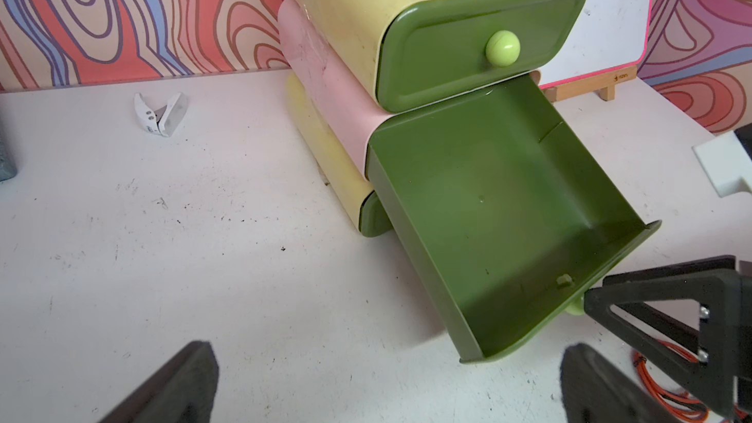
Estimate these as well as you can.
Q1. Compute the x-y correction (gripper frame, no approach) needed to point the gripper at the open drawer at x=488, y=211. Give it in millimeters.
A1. right 84 mm, down 88 mm

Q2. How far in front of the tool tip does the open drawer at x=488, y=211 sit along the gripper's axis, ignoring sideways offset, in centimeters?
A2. 20.2 cm

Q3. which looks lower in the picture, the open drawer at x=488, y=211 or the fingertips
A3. the fingertips

